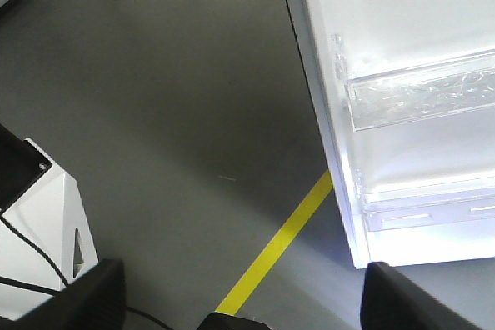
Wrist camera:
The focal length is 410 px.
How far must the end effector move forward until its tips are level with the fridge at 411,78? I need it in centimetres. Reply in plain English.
The remaining forward travel before the fingers are even with the fridge at 411,78 is 40.0 centimetres.
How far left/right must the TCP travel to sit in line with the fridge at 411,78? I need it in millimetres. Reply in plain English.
Compared with the fingertips, the fridge at 411,78 sits off to the side by 193 millimetres to the right.
